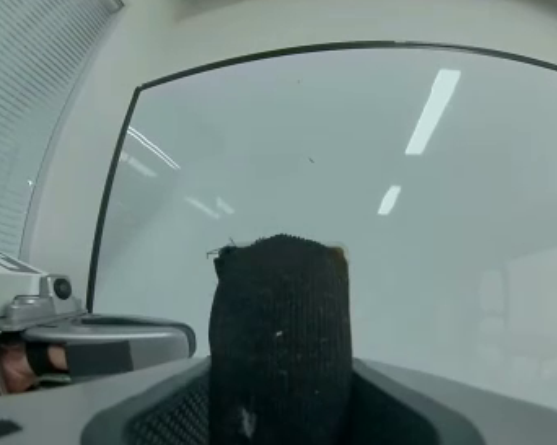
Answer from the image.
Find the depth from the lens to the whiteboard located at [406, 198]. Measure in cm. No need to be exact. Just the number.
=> 33
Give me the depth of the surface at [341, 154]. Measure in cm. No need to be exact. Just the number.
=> 37
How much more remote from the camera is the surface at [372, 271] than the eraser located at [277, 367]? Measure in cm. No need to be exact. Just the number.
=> 23
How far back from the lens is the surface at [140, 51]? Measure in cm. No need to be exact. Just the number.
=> 95
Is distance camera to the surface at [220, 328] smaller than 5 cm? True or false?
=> false
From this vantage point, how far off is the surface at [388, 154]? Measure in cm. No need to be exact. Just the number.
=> 35
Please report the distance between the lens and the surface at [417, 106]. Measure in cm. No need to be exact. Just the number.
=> 36
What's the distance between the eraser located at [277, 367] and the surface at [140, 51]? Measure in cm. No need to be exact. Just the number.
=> 139
